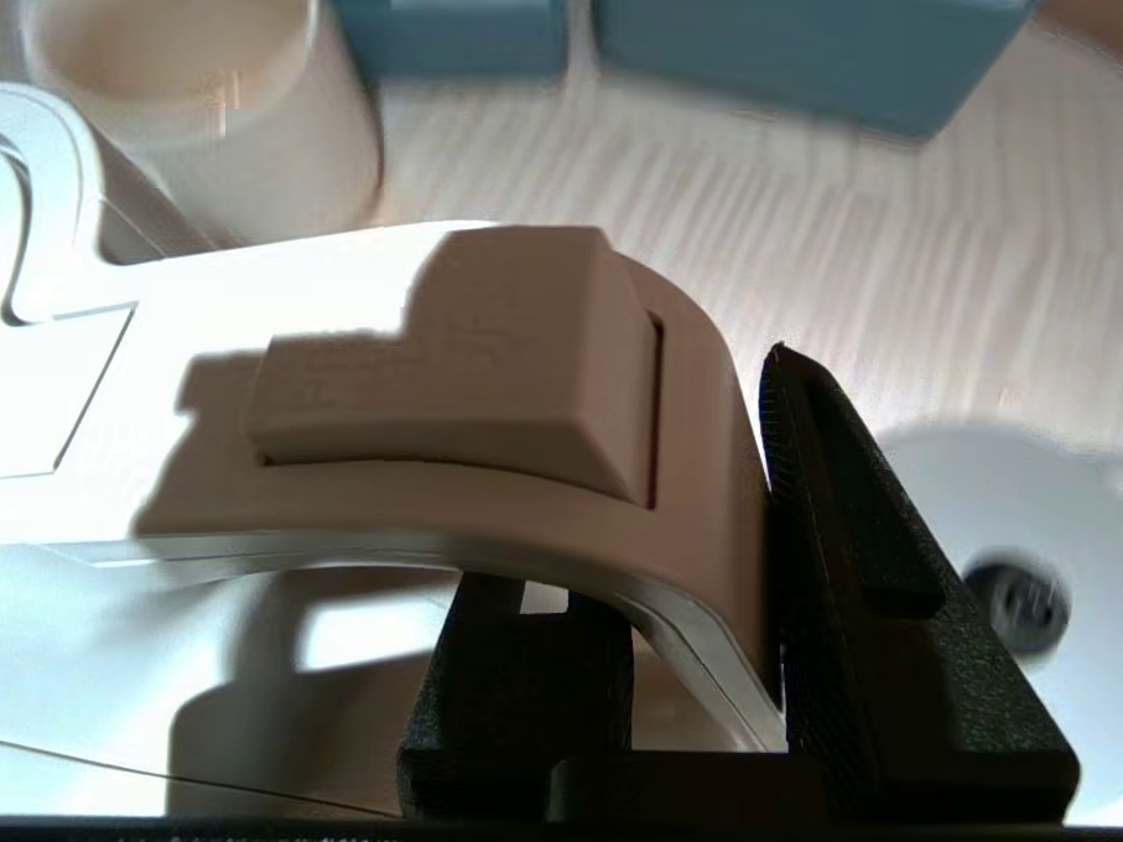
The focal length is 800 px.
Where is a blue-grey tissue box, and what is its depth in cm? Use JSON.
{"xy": [827, 8], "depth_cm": 29.6}
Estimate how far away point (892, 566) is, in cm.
8.2
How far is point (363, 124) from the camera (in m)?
0.32
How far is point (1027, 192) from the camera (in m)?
0.35
